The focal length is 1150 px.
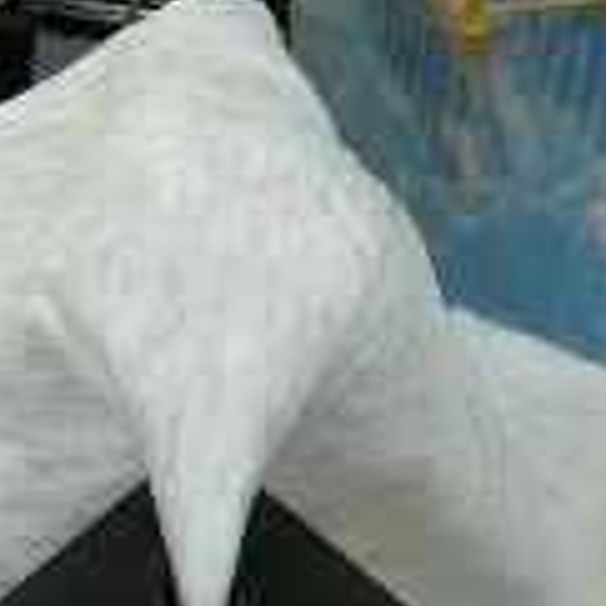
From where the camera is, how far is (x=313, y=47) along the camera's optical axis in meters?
0.74

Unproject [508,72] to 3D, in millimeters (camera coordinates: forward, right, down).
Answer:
(721, 124, -140)

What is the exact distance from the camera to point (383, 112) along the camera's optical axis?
2.241ft

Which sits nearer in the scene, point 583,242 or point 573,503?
point 573,503

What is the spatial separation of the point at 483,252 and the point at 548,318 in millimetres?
55

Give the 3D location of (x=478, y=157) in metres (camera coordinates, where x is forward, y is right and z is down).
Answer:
(0.648, 0.096, -0.080)

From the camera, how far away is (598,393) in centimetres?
43.4

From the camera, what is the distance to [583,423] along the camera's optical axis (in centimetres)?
40.8

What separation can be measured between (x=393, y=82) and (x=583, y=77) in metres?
0.11

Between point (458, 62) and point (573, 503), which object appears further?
point (458, 62)

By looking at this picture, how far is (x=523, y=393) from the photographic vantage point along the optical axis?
427 millimetres

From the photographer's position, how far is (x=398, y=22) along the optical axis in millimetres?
769

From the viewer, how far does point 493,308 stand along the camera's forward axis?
55.0 cm

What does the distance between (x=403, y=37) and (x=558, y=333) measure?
28.8cm

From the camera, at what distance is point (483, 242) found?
0.59 metres

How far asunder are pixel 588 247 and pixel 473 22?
0.782ft

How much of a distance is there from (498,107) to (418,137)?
0.191ft

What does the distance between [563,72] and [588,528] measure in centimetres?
41.9

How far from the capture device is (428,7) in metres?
0.79

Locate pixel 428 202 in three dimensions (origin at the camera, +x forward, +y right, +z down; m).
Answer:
(0.615, 0.065, -0.052)
